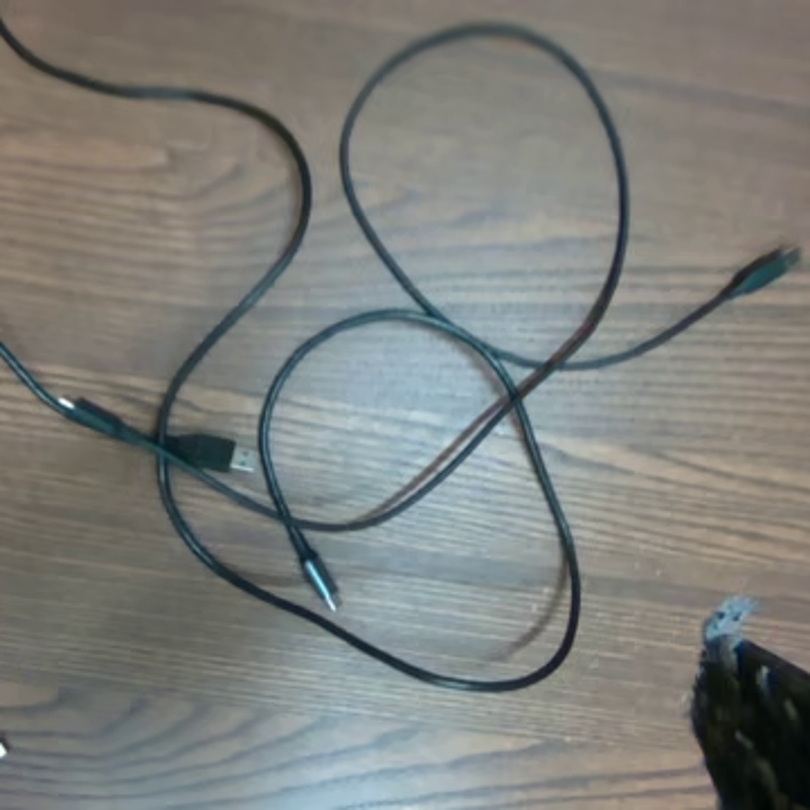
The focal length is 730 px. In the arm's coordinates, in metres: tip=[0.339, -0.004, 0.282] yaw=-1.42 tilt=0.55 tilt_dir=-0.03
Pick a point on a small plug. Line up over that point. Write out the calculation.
Small plug: at (768, 266)
Where the gripper would land: (284, 515)
Error right in the picture ≈ 0.269 m
Error up in the picture ≈ 0.141 m
Picture right, in the arm's axes = (cos(yaw), sin(yaw)) = (cos(-1.42), sin(-1.42)) = (0.150, -0.989)
Picture up, in the arm's axes = (-sin(yaw), cos(yaw)) = (0.989, 0.150)
Move = error right · picture right + error up · picture up = 0.269 · (0.150, -0.989) + 0.141 · (0.989, 0.150) = (0.180, -0.245) m
Target = tip + move = (0.339, -0.004) + (0.180, -0.245) = (0.519, -0.249) m
Distance to move = √(0.180² + (-0.245)²) = 0.304 m
Lined up before the move (within 0.02 m)? 0.304 ≥ 0.02, so no
